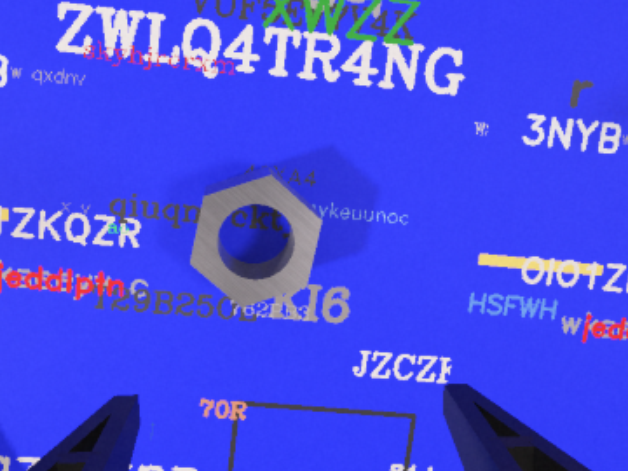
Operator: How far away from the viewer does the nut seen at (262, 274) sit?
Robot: 26.6 centimetres
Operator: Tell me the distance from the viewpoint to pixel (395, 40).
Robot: 26.8 centimetres
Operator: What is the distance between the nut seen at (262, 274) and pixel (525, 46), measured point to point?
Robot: 11.7 centimetres
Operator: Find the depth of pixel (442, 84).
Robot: 27.3 centimetres
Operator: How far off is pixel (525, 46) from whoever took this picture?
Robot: 27.3 centimetres
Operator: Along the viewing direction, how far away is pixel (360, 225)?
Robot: 28.1 centimetres
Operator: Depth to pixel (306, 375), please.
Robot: 29.1 centimetres
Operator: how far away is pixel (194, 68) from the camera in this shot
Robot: 26.4 centimetres
